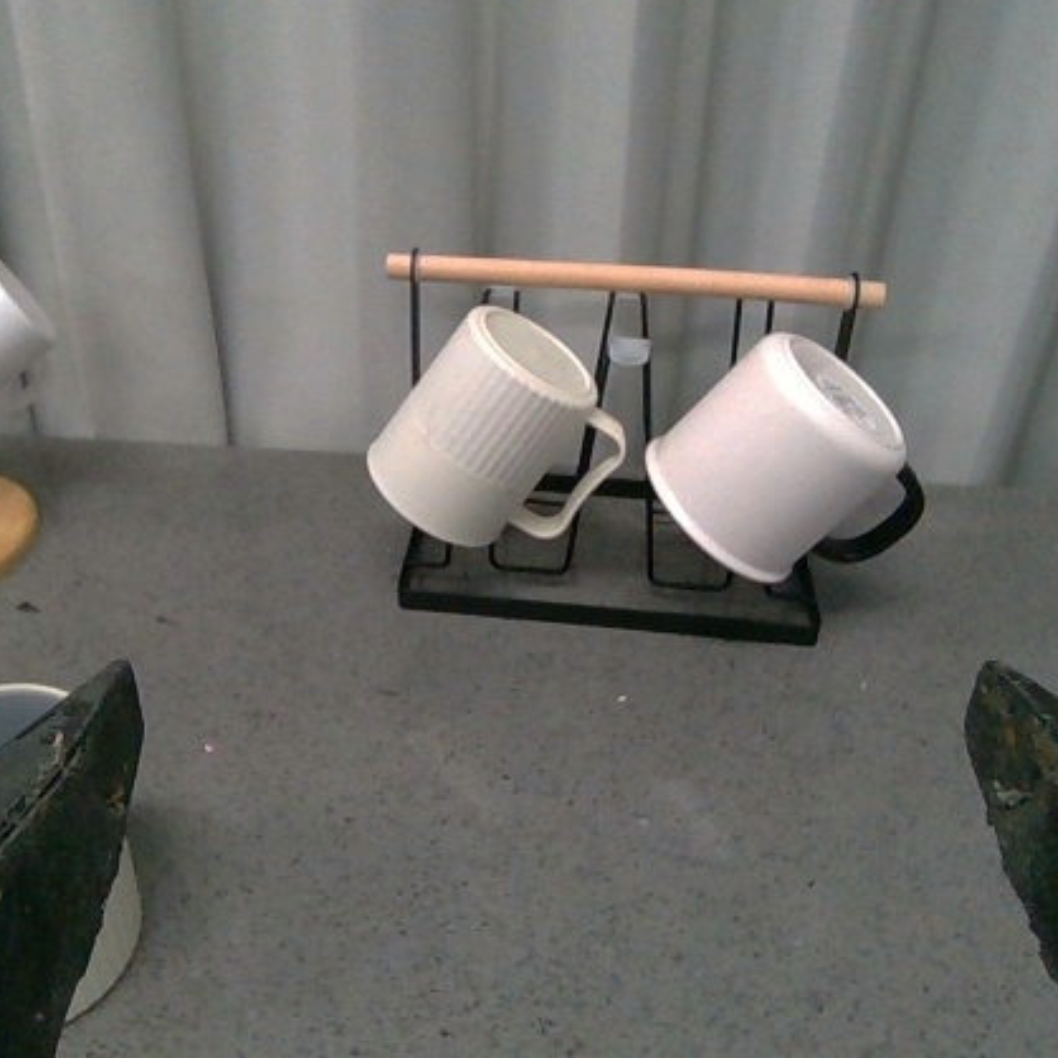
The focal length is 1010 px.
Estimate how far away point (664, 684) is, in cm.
50.1
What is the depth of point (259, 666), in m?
0.513
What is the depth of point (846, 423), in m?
0.437
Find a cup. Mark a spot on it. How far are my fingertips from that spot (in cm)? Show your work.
Where the fingertips would meet: at (531, 689), depth: about 10.0 cm
Cup: at (504, 406), depth: about 46.2 cm
Ahead = object depth - fingertip depth = 46.2 - 10.0 = 36.2 cm
Right of the fingertips: about 1.6 cm
Down from the fingertips: about -4.9 cm
Straight-line distance = sqrt(ahead^2 + right^2 + down^2) = sqrt(36.2^2 + 1.6^2 + (-4.9)^2) = 36.6 cm
